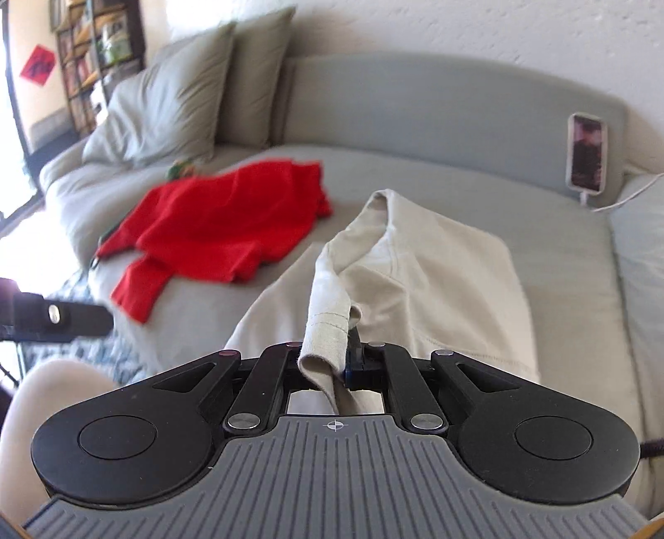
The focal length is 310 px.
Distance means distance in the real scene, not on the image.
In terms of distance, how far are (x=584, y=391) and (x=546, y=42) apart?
2.361ft

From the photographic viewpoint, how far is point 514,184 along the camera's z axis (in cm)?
51.1

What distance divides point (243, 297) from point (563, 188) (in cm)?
59.2

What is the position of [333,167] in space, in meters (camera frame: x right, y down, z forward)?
(-0.013, -0.193, 0.604)

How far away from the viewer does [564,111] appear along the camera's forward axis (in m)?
0.441

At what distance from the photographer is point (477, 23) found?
1.697 ft

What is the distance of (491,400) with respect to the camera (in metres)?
0.061

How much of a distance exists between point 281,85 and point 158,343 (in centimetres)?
78.2

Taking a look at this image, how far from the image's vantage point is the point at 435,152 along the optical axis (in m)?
0.615

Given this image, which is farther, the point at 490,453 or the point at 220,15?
the point at 220,15

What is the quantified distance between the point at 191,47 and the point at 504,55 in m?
0.888

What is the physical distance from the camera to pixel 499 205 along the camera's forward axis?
1.480 ft

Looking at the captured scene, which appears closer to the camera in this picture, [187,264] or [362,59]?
[187,264]

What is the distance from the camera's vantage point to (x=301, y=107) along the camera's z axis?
772 millimetres

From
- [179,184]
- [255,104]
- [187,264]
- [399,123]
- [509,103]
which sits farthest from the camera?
[255,104]

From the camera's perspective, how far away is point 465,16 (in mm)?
520

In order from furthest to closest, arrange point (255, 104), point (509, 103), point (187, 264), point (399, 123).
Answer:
1. point (255, 104)
2. point (399, 123)
3. point (509, 103)
4. point (187, 264)

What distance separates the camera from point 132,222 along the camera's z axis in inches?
13.85

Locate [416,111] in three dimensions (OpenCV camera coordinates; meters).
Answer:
(0.167, -0.336, 0.614)

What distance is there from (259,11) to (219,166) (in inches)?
24.84

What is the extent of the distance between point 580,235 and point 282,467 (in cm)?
51.7

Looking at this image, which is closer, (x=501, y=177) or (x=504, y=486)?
(x=504, y=486)

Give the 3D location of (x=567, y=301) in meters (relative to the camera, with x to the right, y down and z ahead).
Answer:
(0.253, 0.042, 0.277)
